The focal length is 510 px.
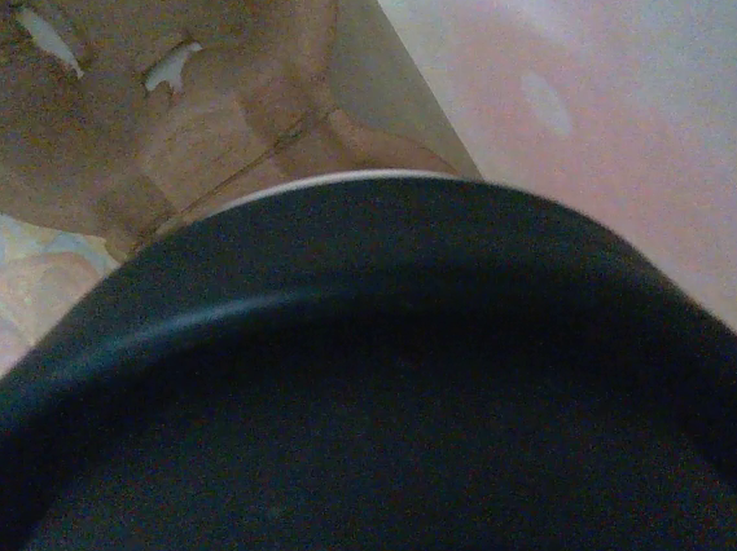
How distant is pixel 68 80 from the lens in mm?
143

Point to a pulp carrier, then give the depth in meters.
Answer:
(143,102), 0.146 meters

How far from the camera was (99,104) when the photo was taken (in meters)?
0.146

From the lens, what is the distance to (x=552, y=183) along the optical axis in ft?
0.636

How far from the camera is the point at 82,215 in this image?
0.485ft

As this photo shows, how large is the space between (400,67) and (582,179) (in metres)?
0.083

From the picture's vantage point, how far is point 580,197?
0.198m

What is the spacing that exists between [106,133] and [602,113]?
0.169 m

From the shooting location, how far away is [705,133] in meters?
0.198

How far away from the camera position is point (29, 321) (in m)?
0.177

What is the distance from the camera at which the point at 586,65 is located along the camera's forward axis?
179mm

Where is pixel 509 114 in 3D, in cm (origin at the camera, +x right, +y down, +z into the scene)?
(5.0, -5.8, 18.1)

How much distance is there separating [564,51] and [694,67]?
0.054 m

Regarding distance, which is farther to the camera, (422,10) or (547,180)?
(547,180)

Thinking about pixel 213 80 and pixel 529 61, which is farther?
pixel 529 61

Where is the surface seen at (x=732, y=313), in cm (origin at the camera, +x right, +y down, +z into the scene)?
(17.1, 1.8, 23.5)

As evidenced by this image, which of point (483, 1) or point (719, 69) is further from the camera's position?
point (719, 69)

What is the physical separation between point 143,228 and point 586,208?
0.532 ft
